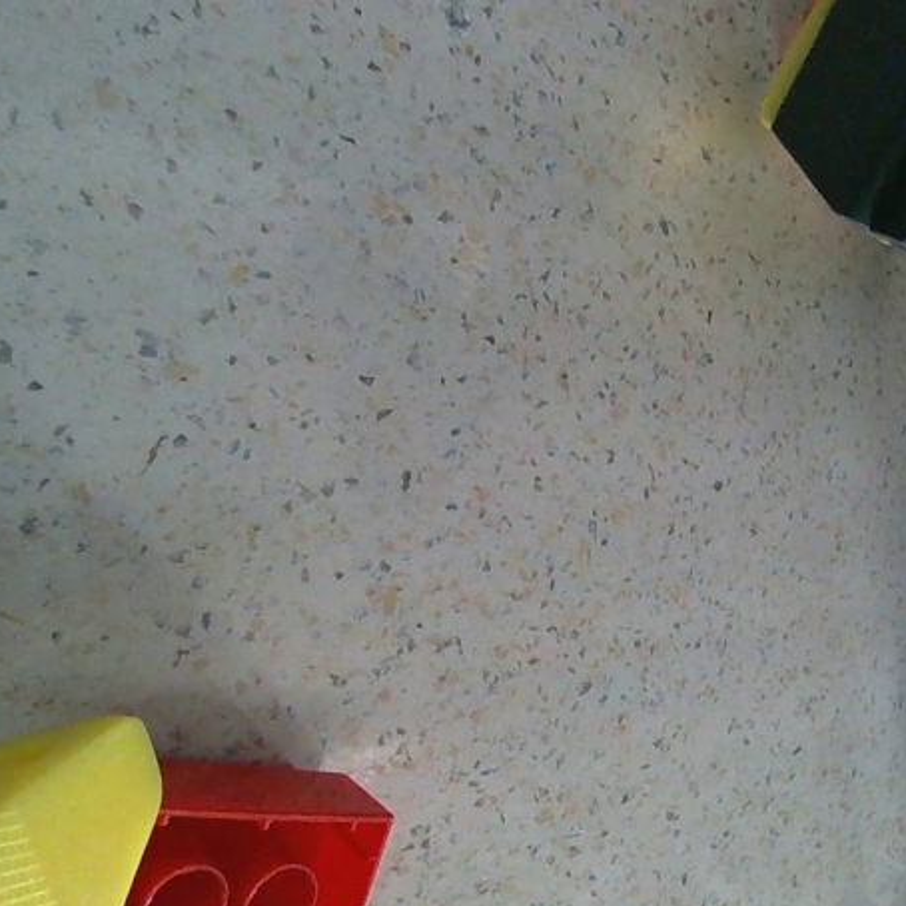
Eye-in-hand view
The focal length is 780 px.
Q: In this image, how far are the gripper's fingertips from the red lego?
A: 60 millimeters.
